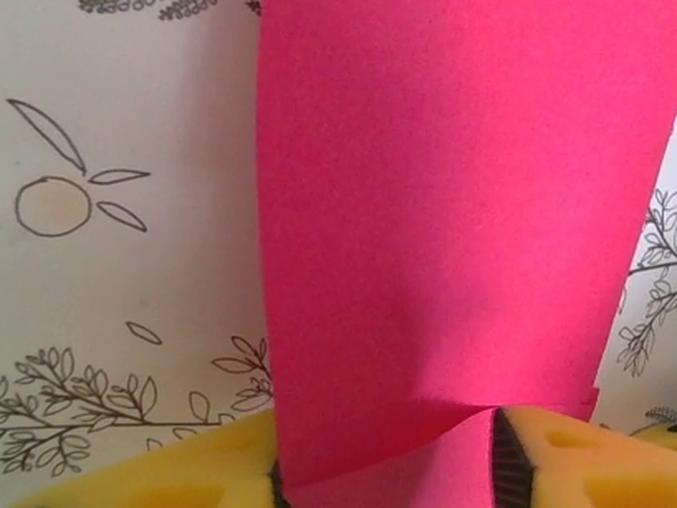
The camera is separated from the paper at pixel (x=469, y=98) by 97 mm.
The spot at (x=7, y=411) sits 89 mm from the camera.
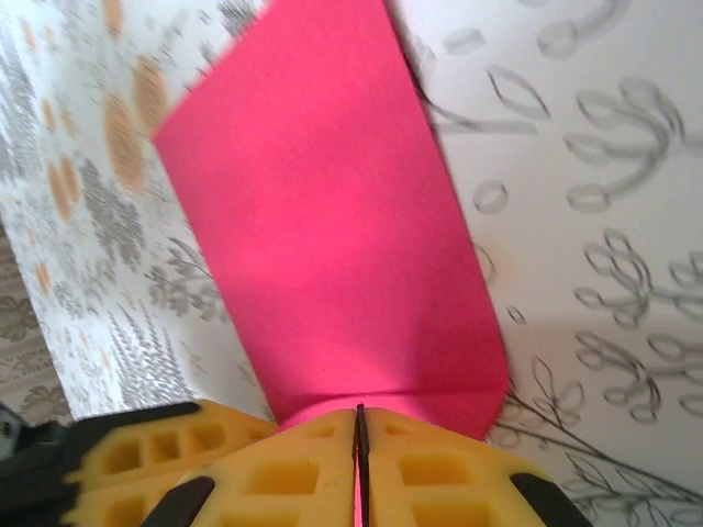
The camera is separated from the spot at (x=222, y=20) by 114 mm.
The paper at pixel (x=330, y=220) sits 106 mm from the camera.
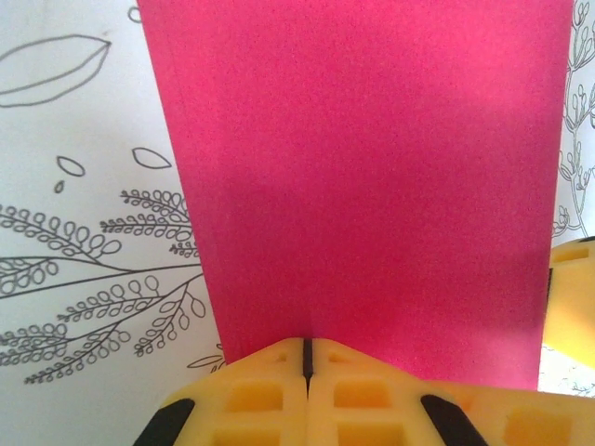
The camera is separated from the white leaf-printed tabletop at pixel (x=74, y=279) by 66 mm.
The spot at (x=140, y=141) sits 67 mm from the camera.
